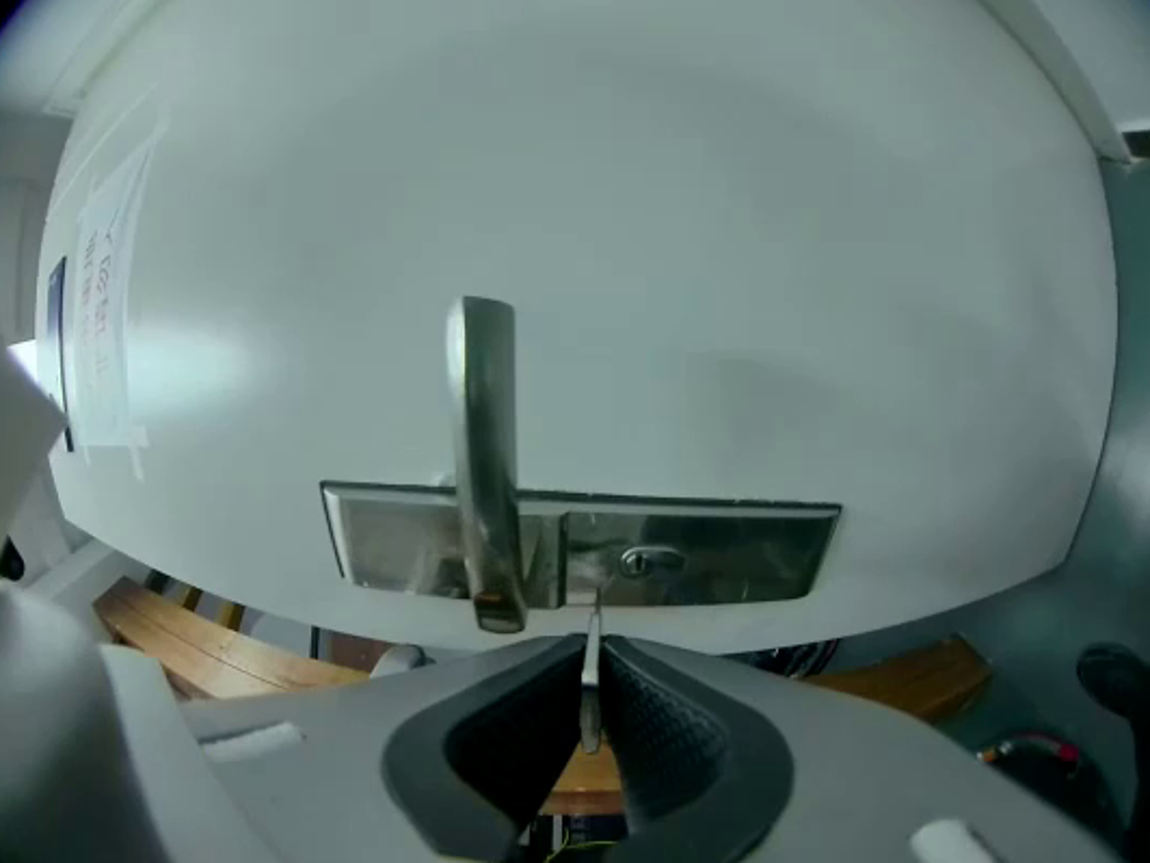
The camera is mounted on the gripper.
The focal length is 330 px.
Is the handle located at 485,450 small enough across to fit a 4 cm opening? Return JSON.
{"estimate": true}

Work out whether the plate located at 753,550 or the handle located at 485,450 is the more distant one. Return JSON.
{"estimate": "plate"}

